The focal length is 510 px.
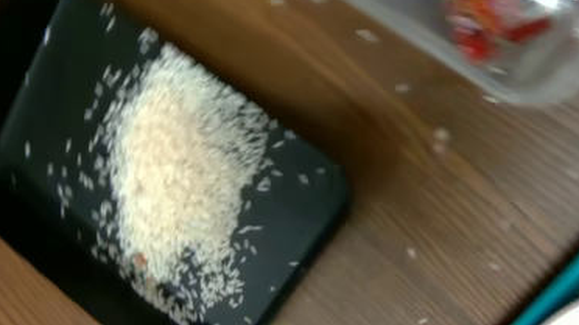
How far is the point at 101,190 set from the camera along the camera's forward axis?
0.373m

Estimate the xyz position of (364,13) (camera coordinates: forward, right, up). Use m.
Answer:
(0.306, 0.045, 0.089)

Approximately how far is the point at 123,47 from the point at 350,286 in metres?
0.225

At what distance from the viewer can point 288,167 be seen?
0.327 metres

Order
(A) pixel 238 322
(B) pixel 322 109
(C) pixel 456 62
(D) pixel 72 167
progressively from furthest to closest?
(D) pixel 72 167
(A) pixel 238 322
(B) pixel 322 109
(C) pixel 456 62

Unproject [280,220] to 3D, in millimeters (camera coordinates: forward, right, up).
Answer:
(333, -6, -38)

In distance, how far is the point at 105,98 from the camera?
364 mm

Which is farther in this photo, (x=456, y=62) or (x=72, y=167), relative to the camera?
(x=72, y=167)

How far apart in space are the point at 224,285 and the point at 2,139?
0.212 meters

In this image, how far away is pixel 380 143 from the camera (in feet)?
1.021

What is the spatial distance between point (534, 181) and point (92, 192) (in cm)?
30.0

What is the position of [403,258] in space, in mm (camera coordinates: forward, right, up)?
(314, 72, -61)

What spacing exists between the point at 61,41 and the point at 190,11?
0.105m

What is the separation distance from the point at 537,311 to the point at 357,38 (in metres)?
0.191

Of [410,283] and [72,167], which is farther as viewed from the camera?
[72,167]

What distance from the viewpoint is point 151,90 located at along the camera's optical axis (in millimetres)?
350

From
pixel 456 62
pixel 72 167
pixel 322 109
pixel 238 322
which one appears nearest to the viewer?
pixel 456 62

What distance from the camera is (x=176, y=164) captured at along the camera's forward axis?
0.345m

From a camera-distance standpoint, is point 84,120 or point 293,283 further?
point 84,120

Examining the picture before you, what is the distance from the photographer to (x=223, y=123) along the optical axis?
13.27 inches

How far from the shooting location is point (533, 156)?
0.285 metres

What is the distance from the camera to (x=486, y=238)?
297 mm
